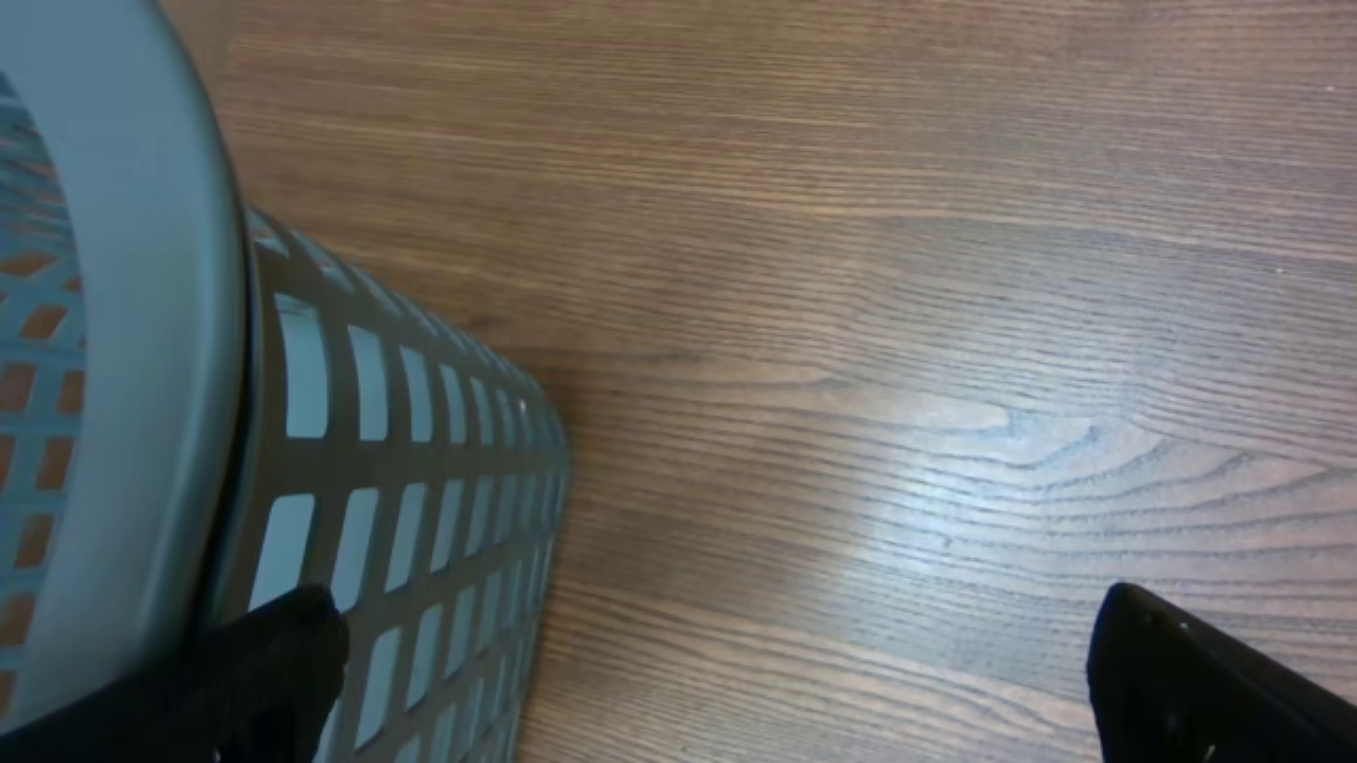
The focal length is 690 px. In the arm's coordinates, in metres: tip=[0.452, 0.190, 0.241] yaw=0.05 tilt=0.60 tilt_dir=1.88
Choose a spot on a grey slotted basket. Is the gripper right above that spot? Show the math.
Grey slotted basket: pixel (128, 424)
Where the gripper would land: (763, 511)
Gap right in the picture ≈ -0.054 m
Gap up in the picture ≈ 0.026 m
Picture right, in the arm's axes = (cos(yaw), sin(yaw)) = (cos(0.05), sin(0.05)) = (0.999, 0.050)
Picture up, in the arm's axes = (-sin(yaw), cos(yaw)) = (-0.050, 0.999)
Move = gap right · picture right + gap up · picture up = -0.054 · (0.999, 0.050) + 0.026 · (-0.050, 0.999) = (-0.055, 0.023) m
New position = tip + move = (0.452, 0.190) + (-0.055, 0.023) = (0.397, 0.213) m
Distance to move = √((-0.055)² + 0.023²) = 0.060 m
Lined up (within 0.02 m)? 0.060 ≥ 0.02, so no
